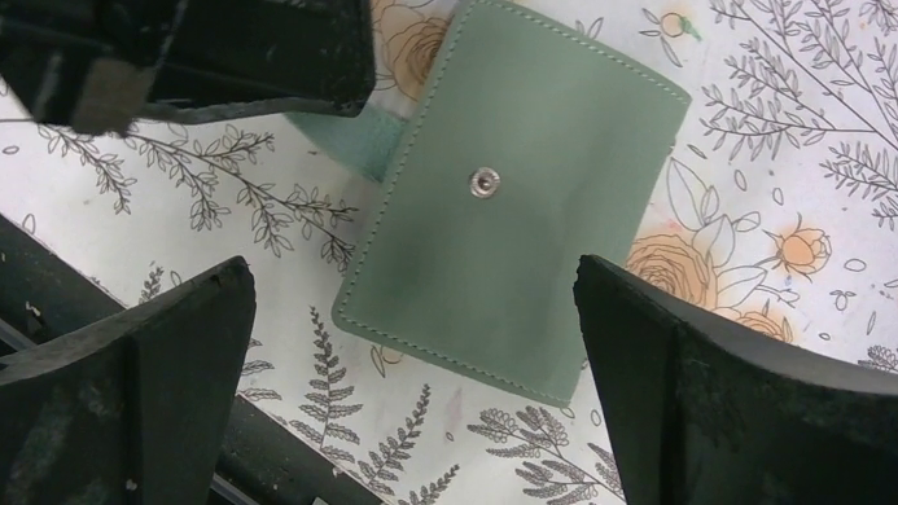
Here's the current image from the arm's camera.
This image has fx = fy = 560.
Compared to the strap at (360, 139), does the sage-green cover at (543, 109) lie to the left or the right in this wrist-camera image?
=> right
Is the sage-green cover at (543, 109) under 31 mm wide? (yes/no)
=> no
